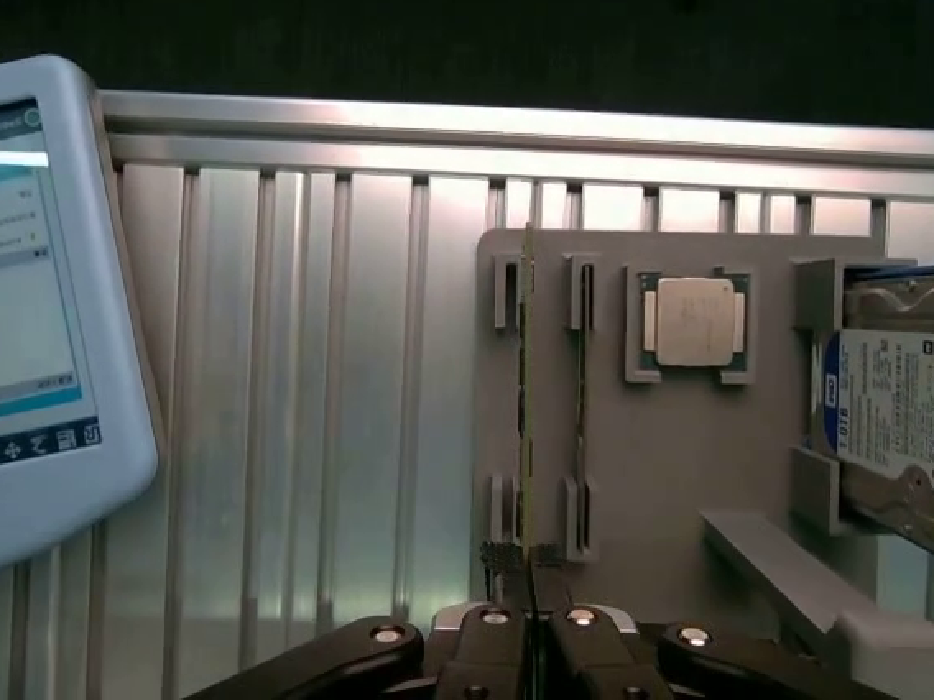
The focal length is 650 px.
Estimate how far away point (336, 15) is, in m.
1.175
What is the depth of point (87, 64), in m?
1.162
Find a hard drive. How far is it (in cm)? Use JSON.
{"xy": [916, 413], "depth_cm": 24.2}
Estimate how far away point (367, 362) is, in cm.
33.4
